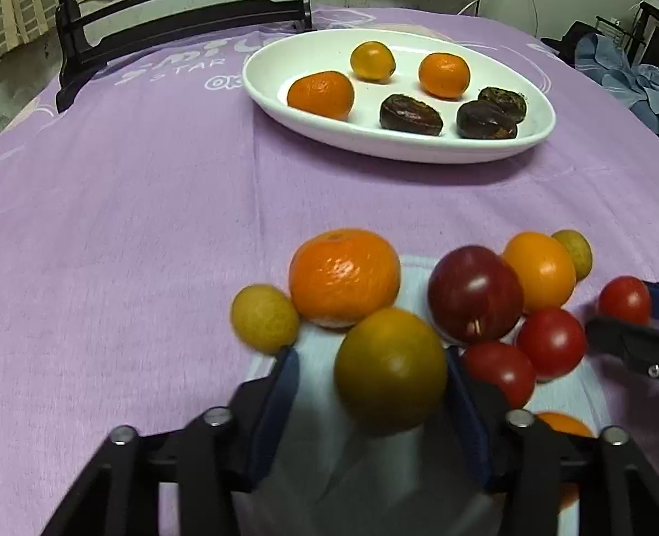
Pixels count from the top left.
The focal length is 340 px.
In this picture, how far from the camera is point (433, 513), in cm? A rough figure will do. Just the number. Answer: 9
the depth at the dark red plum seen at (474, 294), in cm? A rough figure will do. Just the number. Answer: 11
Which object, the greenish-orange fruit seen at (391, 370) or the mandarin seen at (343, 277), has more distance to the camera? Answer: mandarin
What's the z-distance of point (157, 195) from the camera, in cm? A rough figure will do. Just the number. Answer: 18
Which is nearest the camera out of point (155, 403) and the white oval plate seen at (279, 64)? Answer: point (155, 403)
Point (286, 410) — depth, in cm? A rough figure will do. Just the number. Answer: 10
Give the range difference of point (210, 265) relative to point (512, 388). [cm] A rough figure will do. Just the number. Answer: 6
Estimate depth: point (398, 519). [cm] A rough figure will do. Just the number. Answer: 9
